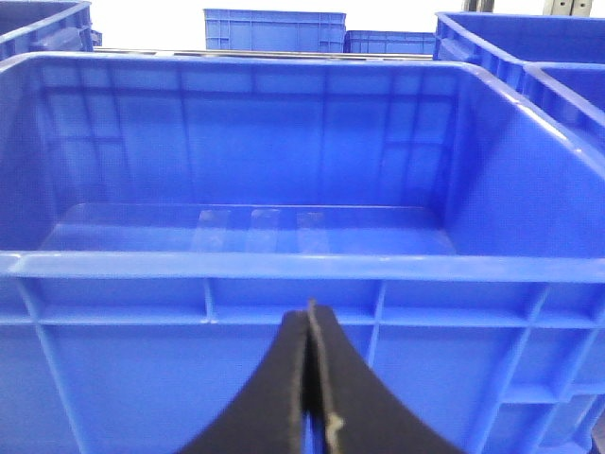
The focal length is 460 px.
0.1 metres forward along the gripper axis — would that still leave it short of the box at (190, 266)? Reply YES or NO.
NO

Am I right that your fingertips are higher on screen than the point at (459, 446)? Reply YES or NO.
YES

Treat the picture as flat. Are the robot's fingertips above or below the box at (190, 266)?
below

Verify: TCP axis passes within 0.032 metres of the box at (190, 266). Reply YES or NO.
NO

